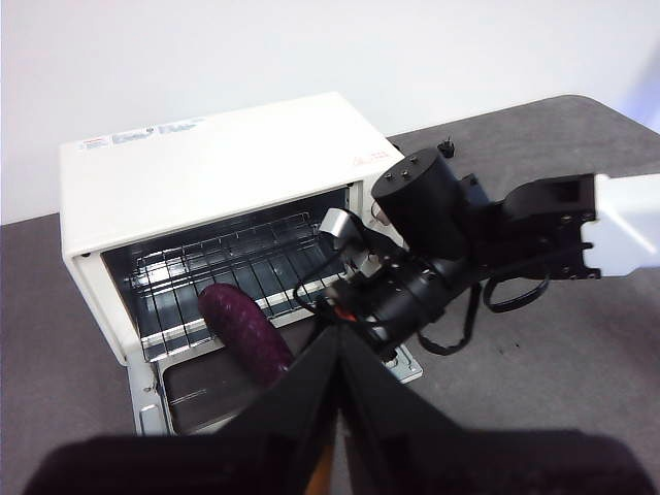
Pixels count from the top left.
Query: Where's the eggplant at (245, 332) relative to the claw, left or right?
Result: Left
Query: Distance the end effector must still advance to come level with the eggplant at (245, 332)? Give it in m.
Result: Roughly 0.300 m
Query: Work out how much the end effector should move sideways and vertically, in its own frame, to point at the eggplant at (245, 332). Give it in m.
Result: 0.092 m to the left / 0.170 m down
